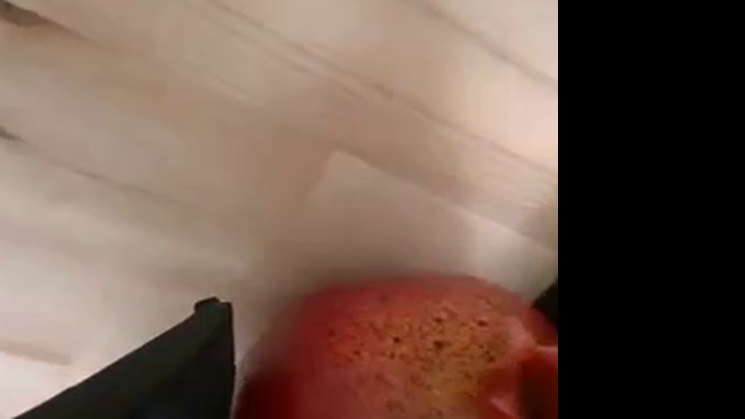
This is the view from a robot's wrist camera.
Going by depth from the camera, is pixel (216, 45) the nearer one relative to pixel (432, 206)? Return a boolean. true
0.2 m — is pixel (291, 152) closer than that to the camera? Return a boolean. true
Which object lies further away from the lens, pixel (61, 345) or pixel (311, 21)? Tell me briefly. Out of pixel (61, 345) and pixel (311, 21), the one further from the camera is pixel (61, 345).
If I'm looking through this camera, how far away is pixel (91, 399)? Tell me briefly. From the viewpoint of this photo, pixel (91, 399) is 0.073 m away.
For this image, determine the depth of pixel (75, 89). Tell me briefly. From the viewpoint of this photo, pixel (75, 89) is 0.107 m away.
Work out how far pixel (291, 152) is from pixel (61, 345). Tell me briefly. The estimated distance from pixel (61, 345) to pixel (291, 152) is 0.066 m.
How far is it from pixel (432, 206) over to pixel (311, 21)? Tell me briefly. In the real scene, pixel (432, 206) and pixel (311, 21) are separated by 0.050 m, point to point.
